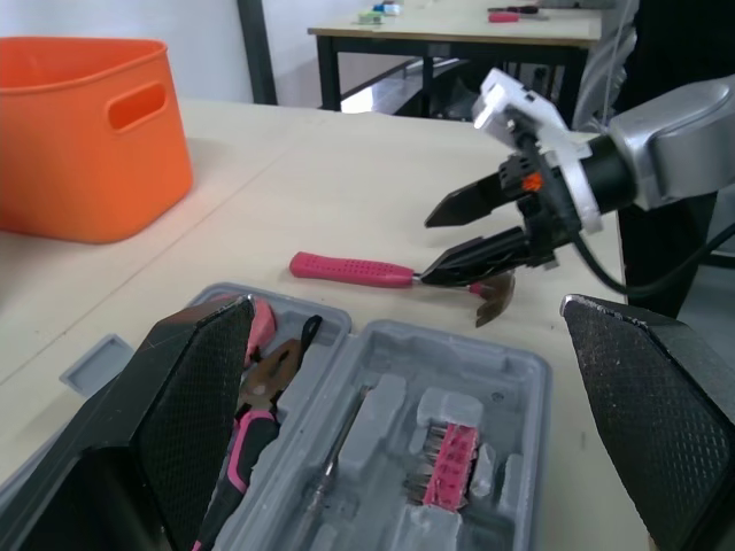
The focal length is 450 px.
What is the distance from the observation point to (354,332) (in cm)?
32.5

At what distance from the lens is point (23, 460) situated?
256mm

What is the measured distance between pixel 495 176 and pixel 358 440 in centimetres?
21.7

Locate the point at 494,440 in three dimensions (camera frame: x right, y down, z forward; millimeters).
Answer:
(69, 87, 240)

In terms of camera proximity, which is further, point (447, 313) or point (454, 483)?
point (447, 313)

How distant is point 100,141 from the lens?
15.13 inches

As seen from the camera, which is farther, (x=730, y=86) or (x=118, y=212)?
(x=118, y=212)

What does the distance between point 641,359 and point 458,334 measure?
21.7 cm

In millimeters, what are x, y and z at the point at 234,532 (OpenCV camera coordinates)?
(-58, 114, 202)

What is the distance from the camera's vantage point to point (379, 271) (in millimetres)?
363

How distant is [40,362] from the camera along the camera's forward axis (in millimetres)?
317

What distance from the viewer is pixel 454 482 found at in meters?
0.215

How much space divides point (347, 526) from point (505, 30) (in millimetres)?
1269

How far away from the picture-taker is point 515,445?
237 mm

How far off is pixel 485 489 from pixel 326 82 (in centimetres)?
127.8

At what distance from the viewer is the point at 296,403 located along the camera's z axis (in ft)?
0.846

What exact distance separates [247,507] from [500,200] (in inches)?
10.61

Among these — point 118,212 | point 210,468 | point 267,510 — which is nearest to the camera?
point 210,468

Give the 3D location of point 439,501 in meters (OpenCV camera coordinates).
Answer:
(0.035, 0.104, 0.209)

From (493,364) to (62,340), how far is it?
1.008ft

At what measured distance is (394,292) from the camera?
35.9 centimetres

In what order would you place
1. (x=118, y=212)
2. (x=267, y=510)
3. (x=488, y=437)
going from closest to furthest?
(x=267, y=510), (x=488, y=437), (x=118, y=212)
